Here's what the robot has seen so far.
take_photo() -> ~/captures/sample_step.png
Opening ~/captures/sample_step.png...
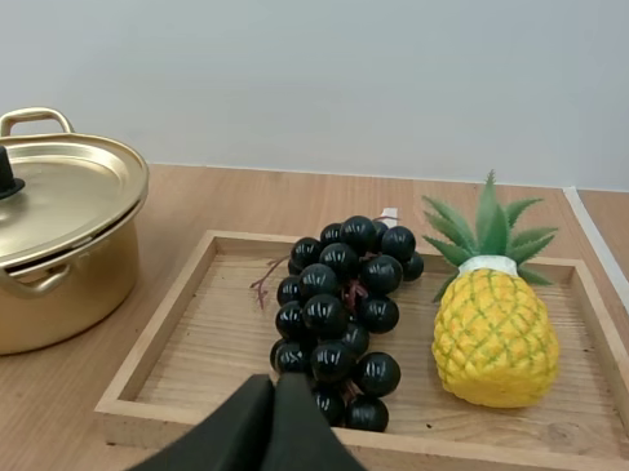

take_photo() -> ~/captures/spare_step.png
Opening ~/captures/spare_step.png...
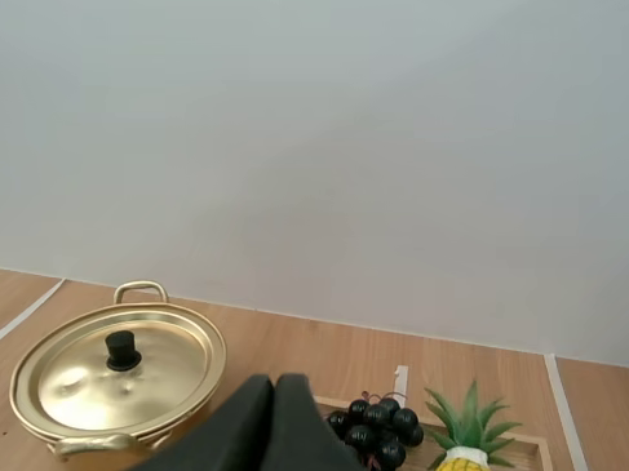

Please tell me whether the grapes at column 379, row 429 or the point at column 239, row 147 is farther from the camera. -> the point at column 239, row 147
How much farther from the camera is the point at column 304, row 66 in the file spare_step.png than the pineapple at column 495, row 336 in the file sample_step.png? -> 25.6 cm
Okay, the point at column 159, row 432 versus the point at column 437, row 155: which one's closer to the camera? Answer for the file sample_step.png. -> the point at column 159, row 432
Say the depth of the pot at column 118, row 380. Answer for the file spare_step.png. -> 40.5 cm
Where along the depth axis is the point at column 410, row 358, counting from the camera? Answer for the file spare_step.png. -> 55.3 cm
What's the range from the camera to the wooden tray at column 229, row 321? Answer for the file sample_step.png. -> 30.8 cm
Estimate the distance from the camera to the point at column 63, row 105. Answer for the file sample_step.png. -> 49.7 cm
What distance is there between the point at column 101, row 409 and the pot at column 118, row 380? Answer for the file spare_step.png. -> 2.9 cm
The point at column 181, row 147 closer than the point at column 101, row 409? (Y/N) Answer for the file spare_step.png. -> N
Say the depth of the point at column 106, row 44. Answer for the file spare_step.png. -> 50.9 cm
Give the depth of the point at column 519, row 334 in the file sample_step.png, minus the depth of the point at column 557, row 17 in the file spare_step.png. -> -19.2 cm
